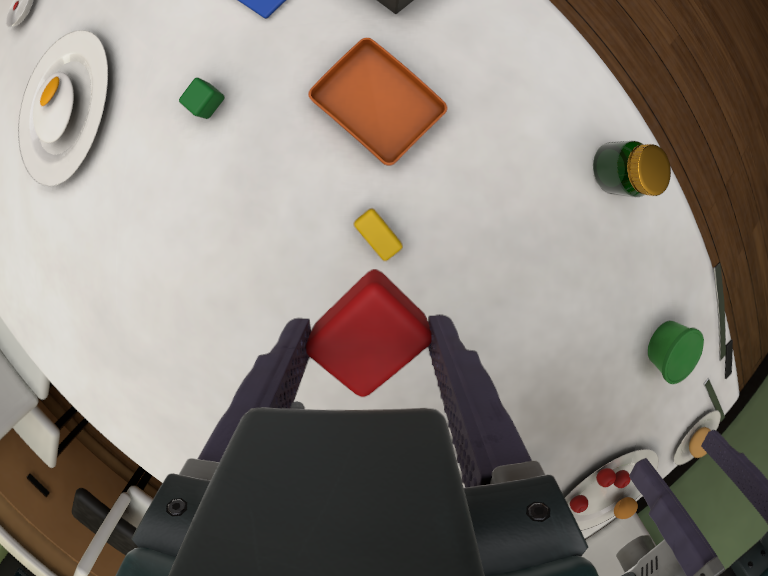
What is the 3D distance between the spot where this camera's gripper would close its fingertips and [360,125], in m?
0.286

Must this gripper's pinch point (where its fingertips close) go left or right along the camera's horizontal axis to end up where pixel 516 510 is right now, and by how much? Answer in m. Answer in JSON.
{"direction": "right", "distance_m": 0.031}

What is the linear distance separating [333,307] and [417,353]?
4.6 cm

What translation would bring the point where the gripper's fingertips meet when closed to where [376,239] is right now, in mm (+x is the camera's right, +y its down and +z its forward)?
(-1, -77, 219)

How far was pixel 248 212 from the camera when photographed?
1.292 ft

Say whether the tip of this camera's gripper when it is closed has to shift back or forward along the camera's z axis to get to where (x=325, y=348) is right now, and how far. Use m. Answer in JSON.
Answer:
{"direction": "back", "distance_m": 0.020}

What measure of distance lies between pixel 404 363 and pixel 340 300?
1.67 inches

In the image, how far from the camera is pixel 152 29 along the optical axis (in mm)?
302

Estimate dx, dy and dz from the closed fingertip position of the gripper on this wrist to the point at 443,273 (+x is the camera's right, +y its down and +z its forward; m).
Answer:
(0.082, -0.040, 0.256)

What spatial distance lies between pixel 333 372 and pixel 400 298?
46 millimetres

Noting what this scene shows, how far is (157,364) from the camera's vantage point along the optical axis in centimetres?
46.3

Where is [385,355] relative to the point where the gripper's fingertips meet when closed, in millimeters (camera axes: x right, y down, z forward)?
(8, 8, -18)

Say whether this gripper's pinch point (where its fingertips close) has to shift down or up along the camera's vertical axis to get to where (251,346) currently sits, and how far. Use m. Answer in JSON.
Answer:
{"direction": "down", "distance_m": 0.060}

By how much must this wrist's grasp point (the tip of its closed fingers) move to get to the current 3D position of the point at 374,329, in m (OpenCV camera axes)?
(0.003, -0.004, -0.022)

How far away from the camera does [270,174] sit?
1.248 ft

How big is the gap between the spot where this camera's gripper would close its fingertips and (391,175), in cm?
26.6

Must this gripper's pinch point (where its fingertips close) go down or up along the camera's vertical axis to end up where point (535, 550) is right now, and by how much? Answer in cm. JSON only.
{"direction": "down", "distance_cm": 2.1}

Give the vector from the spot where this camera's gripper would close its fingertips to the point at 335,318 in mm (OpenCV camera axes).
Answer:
(-14, -9, -22)

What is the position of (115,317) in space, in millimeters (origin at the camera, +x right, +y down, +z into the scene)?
(-438, 48, 436)

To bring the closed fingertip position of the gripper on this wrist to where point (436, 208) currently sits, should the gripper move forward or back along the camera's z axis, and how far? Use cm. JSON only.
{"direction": "forward", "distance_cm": 23.0}
